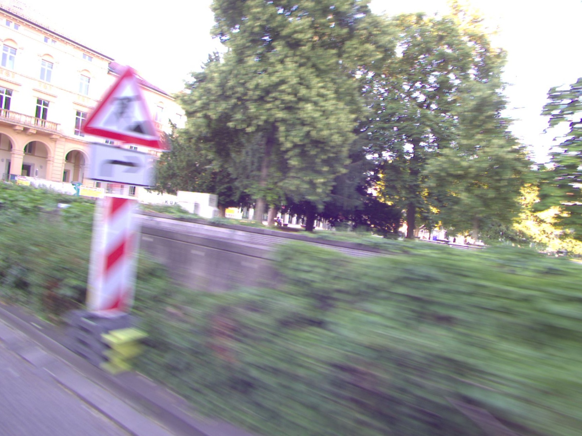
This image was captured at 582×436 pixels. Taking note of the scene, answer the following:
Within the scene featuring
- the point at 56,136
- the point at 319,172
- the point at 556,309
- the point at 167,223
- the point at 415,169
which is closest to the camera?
the point at 556,309

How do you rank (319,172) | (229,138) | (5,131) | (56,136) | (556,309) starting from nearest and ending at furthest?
(556,309)
(319,172)
(229,138)
(5,131)
(56,136)

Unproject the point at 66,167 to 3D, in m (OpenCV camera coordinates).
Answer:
(-28.01, -6.08, 47.07)

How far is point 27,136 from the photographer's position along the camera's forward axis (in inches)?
1569

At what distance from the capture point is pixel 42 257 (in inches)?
166

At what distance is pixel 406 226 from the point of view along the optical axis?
31388 mm

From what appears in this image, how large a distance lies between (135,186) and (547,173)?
50.1 feet

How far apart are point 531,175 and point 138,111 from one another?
14.8 meters

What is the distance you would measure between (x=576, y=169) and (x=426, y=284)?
13057mm

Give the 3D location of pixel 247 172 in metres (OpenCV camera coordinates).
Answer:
(-2.62, -2.67, 22.15)

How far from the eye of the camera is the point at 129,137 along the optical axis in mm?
3357

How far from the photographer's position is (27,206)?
649cm

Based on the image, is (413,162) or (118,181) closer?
(118,181)

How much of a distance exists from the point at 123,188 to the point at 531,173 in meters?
15.2

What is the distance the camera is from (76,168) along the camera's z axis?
47.9 m

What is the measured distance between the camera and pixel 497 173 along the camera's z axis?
13.7m

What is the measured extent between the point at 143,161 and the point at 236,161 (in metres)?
17.9

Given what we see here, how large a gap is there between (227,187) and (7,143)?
1243 inches

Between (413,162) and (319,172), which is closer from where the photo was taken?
(319,172)

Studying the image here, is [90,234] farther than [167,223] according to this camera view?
No

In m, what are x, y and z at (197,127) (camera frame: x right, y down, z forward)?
(-3.11, -2.91, 12.37)

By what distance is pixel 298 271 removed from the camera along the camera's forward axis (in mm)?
3223

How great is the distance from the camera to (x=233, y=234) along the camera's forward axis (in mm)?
8923
